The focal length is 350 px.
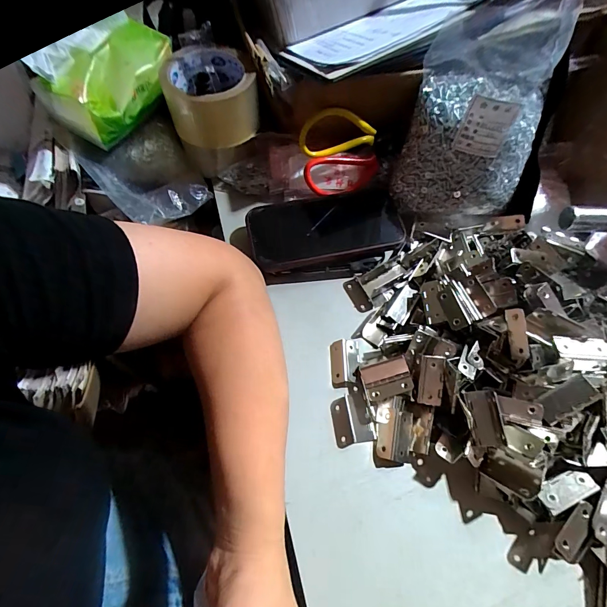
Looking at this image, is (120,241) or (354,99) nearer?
(120,241)

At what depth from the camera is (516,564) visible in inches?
10.58

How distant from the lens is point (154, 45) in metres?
0.367

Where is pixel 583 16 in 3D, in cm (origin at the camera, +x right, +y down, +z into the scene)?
(26.8, -27.4, 33.7)

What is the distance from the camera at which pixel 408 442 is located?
297 mm

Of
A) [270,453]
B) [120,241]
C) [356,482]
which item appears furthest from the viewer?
[356,482]

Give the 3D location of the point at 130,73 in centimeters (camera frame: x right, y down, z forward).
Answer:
(-17.7, -23.6, 36.0)

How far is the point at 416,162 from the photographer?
36.5cm

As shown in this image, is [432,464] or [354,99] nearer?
[432,464]

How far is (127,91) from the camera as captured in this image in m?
0.356

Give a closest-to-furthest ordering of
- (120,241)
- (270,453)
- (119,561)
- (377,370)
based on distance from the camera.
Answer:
(120,241) → (270,453) → (377,370) → (119,561)

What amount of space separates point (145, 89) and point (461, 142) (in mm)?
327

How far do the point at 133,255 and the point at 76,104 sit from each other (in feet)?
0.731

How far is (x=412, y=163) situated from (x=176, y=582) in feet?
1.700

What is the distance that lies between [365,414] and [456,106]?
0.292 m

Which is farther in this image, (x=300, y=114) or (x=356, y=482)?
(x=300, y=114)

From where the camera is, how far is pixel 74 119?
35.9cm

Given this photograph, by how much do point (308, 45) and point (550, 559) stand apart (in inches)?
19.41

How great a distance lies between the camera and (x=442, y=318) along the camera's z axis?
0.322m

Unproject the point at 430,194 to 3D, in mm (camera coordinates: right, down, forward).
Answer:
(136, -116, 377)

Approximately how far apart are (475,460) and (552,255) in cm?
21.2

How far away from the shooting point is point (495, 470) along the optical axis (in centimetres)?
27.7

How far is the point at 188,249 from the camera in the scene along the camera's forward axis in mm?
268
